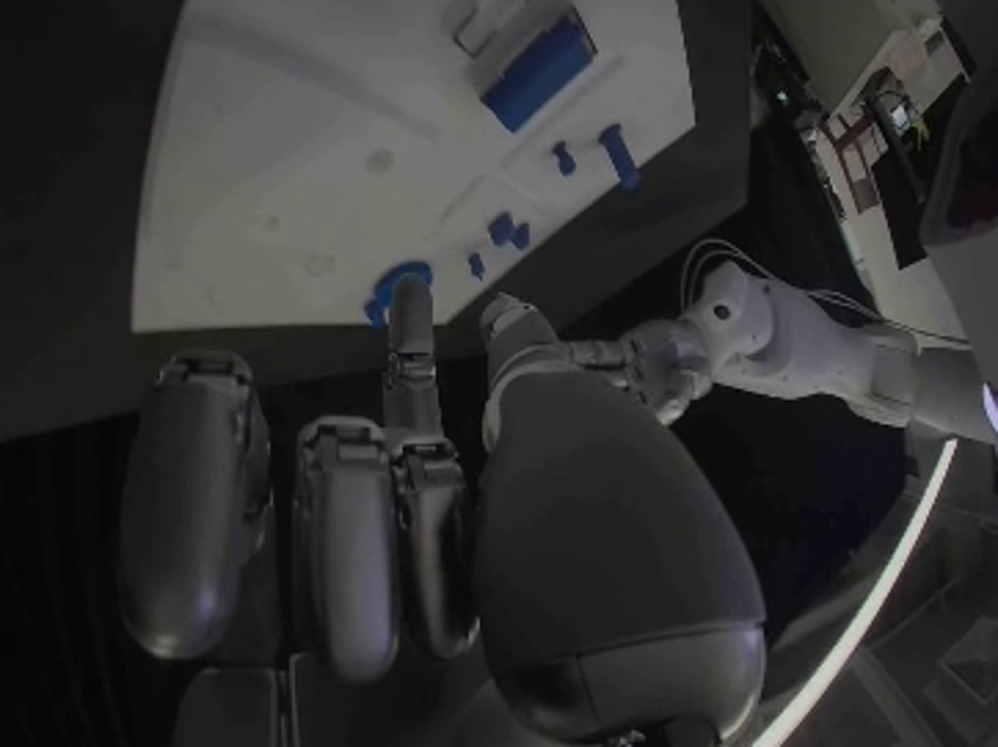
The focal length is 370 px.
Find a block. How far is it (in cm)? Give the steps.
Pixel: (538, 70)
Edges: (523, 52), (557, 89)
Apparent span = sqrt((557 - 523)^2 + (89 - 52)^2) = 50 px
Actual span: about 2.5 cm
Distance = focal length * actual span / apparent span = 370 * 2.5 / 50 = 18.5 cm
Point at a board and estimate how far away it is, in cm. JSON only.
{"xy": [323, 119], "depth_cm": 17.9}
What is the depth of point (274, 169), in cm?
18.8
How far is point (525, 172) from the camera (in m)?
0.308
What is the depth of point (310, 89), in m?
0.158
